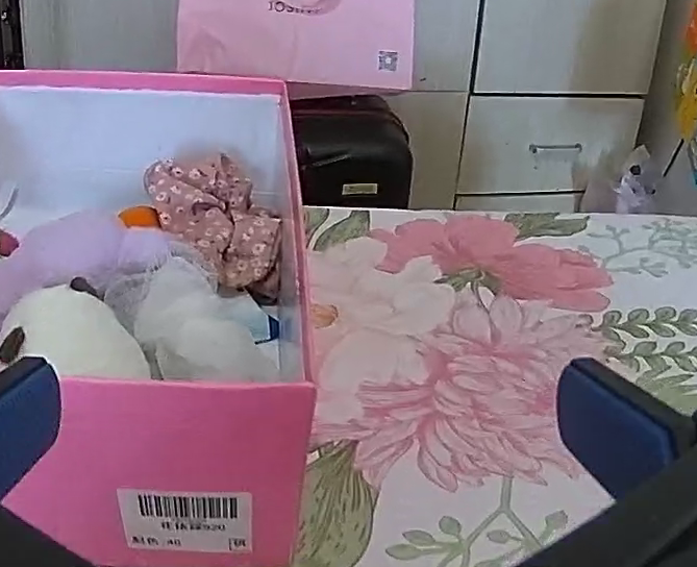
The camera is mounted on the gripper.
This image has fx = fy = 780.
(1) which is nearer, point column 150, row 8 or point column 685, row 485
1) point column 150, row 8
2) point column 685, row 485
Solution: 2
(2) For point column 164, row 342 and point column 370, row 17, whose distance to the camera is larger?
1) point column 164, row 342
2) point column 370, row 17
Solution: 2
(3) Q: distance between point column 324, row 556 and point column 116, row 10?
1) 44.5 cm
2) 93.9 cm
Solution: 2
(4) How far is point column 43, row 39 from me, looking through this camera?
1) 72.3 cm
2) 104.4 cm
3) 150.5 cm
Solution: 2
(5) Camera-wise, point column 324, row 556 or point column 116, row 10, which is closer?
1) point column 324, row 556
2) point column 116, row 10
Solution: 1
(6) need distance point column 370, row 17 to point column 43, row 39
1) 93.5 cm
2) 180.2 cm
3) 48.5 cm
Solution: 3
